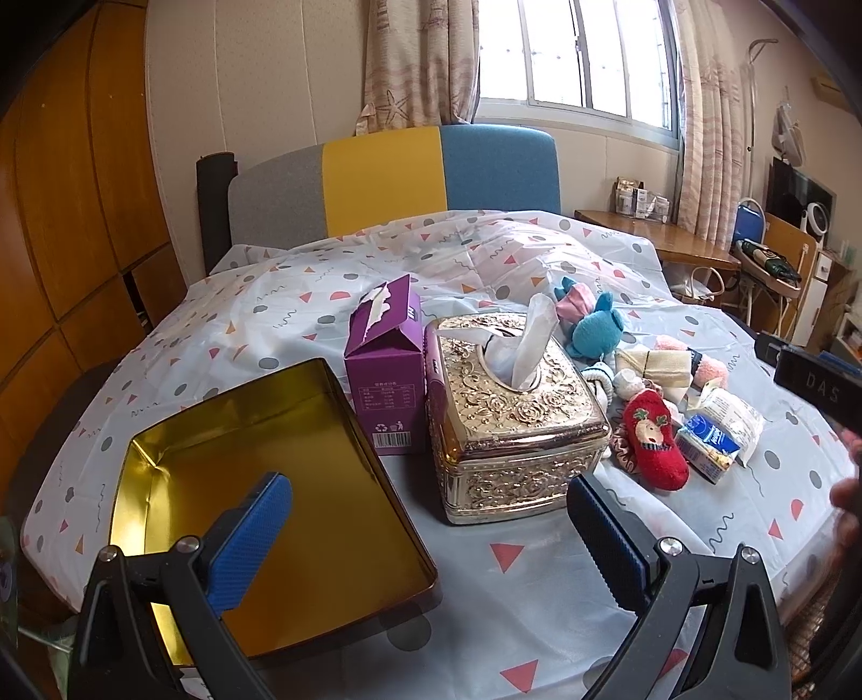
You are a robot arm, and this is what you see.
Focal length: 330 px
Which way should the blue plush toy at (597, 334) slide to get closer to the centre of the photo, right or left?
left
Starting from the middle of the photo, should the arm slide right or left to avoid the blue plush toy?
left
